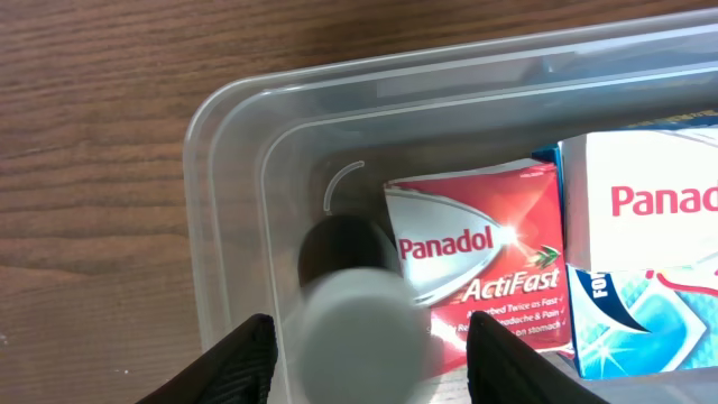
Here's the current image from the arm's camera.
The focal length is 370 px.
[request] How far to the left or right of where the gripper is pointing is the container at (303, 135)? I need it in cm. Tell me briefly.
[reply] 3.0 cm left, roughly.
[request] vertical gripper-frame offset to the container at (303, 135)? I need it in cm. Tell me briefly.
[reply] Estimate: 2.0 cm up.
[request] How far does the arm still need to advance before the fingertips are even with the container at (303, 135)? I need it in cm. Tell me briefly.
[reply] Roughly 11.4 cm ahead of the tips.
